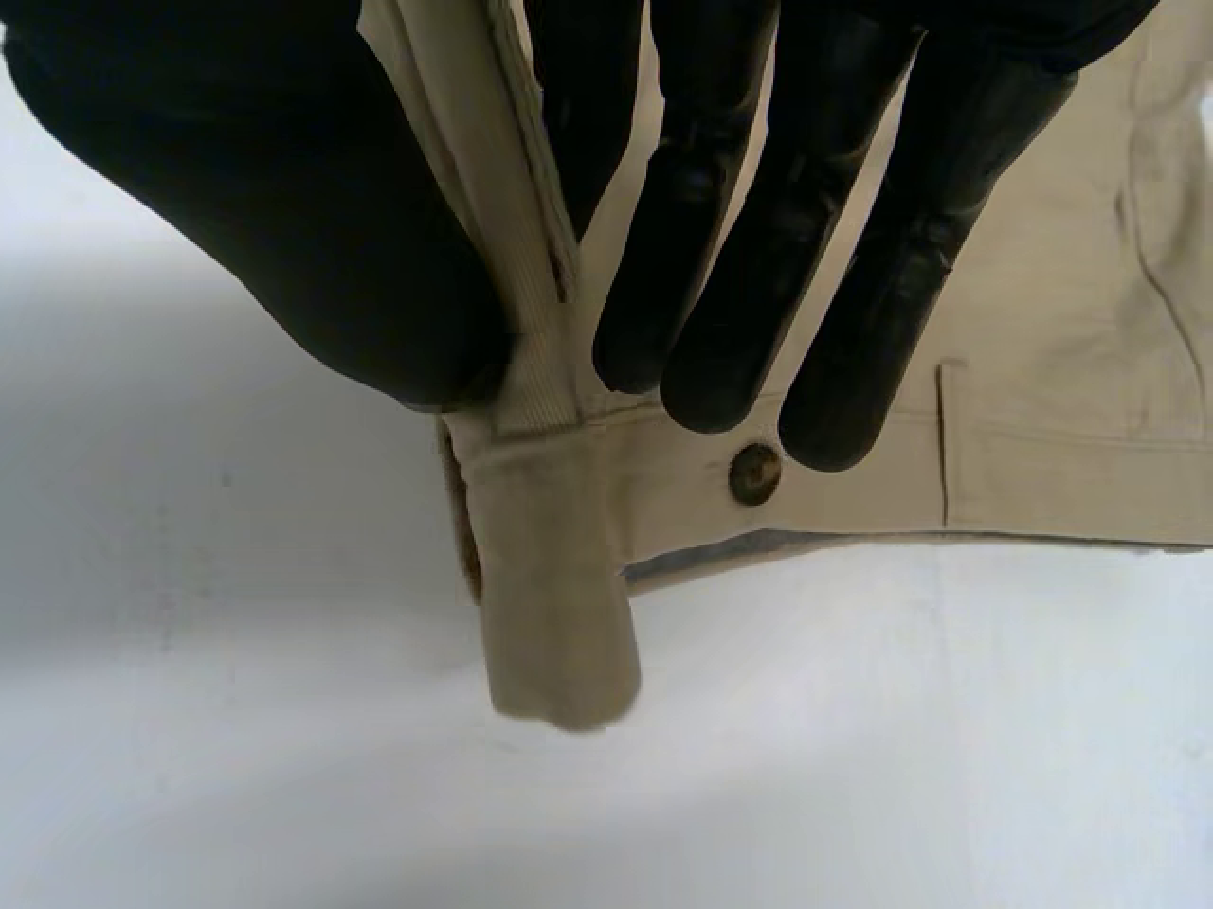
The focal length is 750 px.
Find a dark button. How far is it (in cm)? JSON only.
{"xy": [755, 472], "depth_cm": 22.5}
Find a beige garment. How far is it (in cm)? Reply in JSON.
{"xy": [1050, 417], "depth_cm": 27.9}
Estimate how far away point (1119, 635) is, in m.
0.308
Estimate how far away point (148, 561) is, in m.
0.168
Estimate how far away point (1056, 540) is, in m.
0.290
